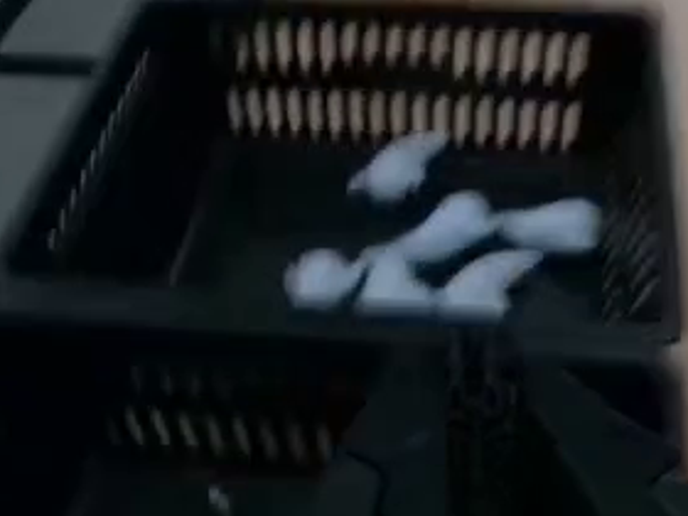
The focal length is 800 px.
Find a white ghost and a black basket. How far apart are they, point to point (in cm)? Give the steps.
White ghost: pixel (387, 180), depth ≈ 23.9 cm
Black basket: pixel (256, 94), depth ≈ 25.5 cm
Gap in the image plane ≈ 5.2 cm
Depth gap = 25.5 - 23.9 = 1.6 cm
Straight-line distance = √(gap in the image plane² + depth gap²) = √(5.2² + 1.6²) = 5.4 cm
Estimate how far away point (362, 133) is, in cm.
25.7
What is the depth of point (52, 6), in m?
1.634
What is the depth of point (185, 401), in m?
0.194
